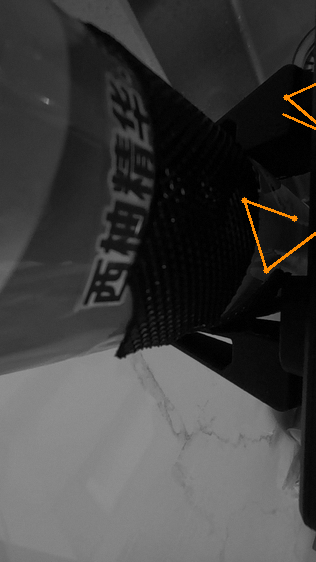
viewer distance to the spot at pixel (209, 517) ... 67.9 cm
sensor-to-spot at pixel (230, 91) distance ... 45.1 cm
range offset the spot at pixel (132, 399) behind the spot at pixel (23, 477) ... 11.5 cm
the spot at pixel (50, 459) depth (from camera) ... 42.2 cm
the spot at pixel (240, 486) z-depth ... 75.7 cm
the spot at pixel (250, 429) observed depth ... 77.4 cm
